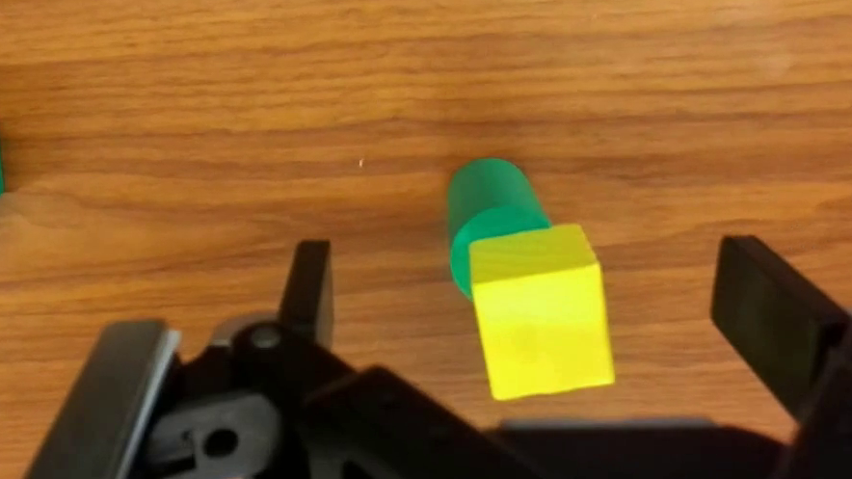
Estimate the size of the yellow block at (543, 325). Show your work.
Actual size: about 4.0 cm
Endpoints: (528, 232), (555, 392)
Size in pixels = sqrt((555 - 528)^2 + (392 - 232)^2) = 162 px
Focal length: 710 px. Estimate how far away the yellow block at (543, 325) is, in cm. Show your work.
Distance = focal length * actual size / size in pixels = 710 * 4.0 / 162 = 17.5 cm
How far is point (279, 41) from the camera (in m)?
0.244
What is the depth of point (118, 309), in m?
0.266
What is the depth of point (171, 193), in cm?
25.6
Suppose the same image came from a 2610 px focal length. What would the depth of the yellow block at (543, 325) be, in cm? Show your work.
Distance = focal length * actual size / size in pixels = 2610 * 4.0 / 162 = 64.4 cm
